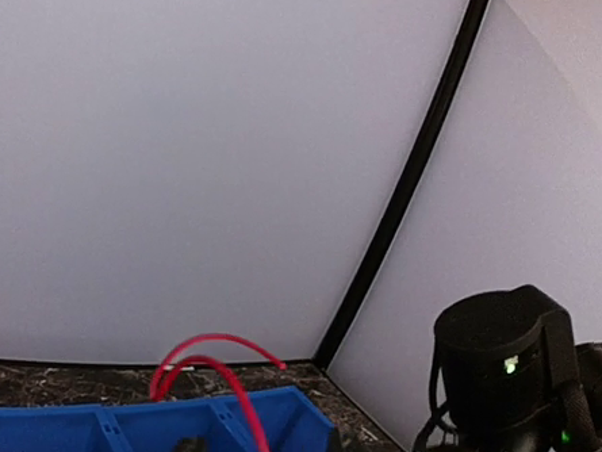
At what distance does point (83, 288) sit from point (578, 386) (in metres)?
0.633

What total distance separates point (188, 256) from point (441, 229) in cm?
49.9

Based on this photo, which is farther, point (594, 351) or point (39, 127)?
point (39, 127)

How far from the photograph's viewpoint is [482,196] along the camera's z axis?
850 millimetres

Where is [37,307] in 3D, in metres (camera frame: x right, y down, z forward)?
(-0.384, 0.124, 0.597)

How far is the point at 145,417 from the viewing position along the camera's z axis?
482 millimetres

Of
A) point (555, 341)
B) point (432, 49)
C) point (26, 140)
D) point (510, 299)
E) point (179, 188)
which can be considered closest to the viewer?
point (555, 341)

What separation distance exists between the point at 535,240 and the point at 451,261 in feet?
0.588

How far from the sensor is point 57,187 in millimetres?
550

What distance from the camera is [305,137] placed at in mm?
769

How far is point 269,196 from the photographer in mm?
777

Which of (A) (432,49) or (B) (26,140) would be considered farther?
(A) (432,49)

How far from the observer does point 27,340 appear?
1.989 ft

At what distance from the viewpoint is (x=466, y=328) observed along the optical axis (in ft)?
0.739

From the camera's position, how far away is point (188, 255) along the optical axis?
2.381ft

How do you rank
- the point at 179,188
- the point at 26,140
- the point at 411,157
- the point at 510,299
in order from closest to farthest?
the point at 510,299, the point at 26,140, the point at 179,188, the point at 411,157

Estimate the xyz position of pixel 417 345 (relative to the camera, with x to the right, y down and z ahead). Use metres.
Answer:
(0.239, 0.243, 0.910)

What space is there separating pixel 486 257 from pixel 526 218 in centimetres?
10.7

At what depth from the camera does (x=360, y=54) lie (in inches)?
30.05

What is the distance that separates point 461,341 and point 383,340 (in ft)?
2.590

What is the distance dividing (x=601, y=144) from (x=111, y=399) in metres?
0.891

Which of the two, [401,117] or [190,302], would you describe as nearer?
[190,302]

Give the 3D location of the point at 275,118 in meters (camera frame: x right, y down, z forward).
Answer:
(-0.039, -0.168, 0.715)
